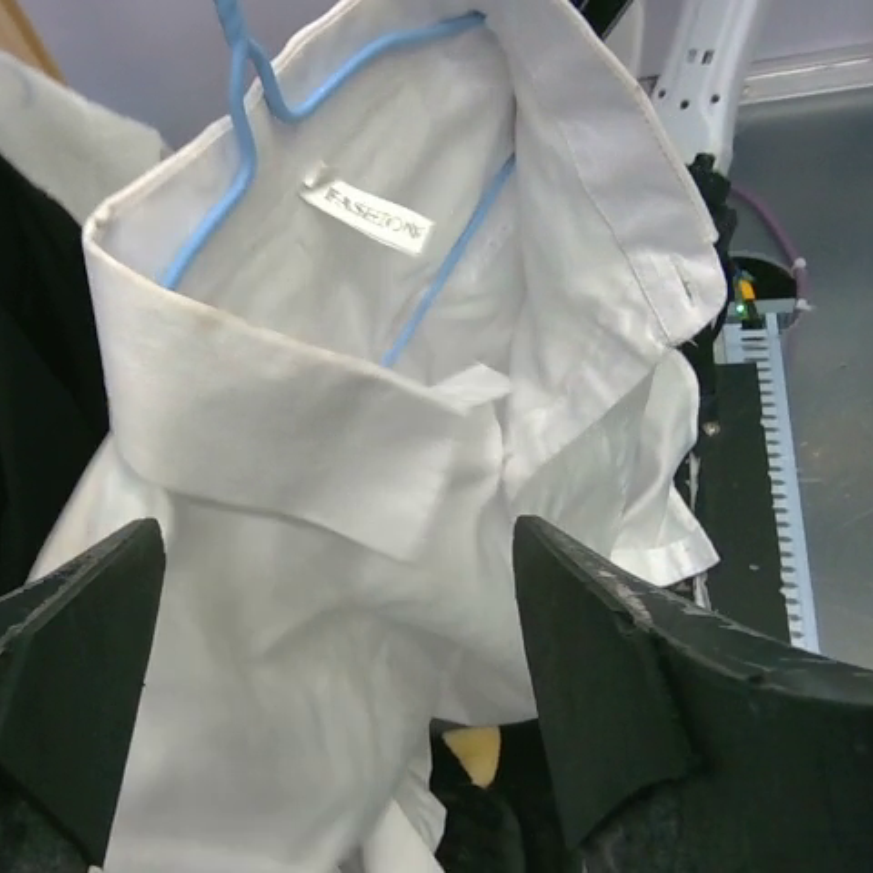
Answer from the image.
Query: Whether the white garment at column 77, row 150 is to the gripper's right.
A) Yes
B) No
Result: B
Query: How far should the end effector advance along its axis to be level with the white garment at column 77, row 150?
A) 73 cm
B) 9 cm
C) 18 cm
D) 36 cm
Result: D
